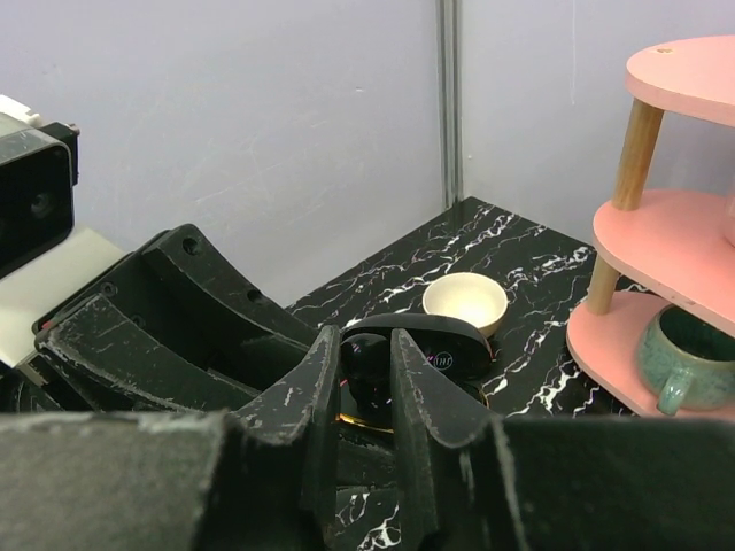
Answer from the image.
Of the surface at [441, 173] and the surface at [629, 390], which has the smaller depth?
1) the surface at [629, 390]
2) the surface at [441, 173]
1
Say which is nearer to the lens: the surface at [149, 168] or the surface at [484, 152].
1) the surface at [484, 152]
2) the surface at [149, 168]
2
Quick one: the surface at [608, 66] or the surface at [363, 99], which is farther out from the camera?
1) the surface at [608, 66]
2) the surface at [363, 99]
2
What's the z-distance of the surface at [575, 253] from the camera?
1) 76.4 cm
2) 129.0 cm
1
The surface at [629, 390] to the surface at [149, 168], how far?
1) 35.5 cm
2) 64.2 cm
2
